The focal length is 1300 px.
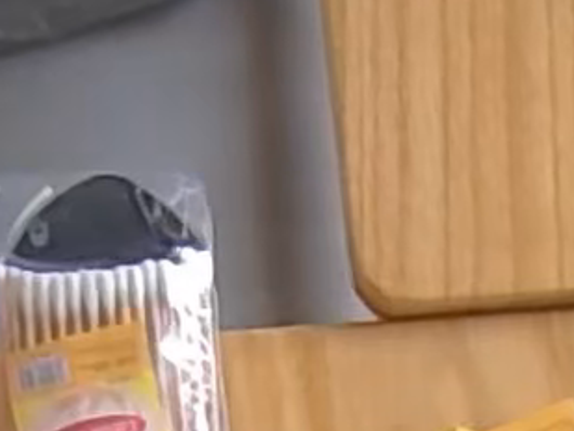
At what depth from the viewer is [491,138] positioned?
0.39m

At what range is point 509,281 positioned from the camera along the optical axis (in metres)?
0.37

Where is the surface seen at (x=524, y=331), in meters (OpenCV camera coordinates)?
(0.068, 0.033, 0.371)

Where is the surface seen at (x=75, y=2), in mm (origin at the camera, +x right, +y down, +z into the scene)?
(-158, -159, 976)

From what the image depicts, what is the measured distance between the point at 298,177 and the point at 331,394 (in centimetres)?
61.1

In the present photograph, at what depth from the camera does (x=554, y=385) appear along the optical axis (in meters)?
0.36

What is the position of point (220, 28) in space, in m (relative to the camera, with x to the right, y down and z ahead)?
(-0.050, -0.139, 0.972)

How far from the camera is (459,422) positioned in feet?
1.19

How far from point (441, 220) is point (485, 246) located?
0.050ft

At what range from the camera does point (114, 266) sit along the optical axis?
0.36 meters

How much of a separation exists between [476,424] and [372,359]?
0.113ft

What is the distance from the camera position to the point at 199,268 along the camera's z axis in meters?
0.37

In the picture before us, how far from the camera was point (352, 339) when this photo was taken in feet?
1.22

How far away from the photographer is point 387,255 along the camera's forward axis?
0.37 meters

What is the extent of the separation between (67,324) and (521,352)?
128mm

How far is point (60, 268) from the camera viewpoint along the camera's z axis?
36.3cm
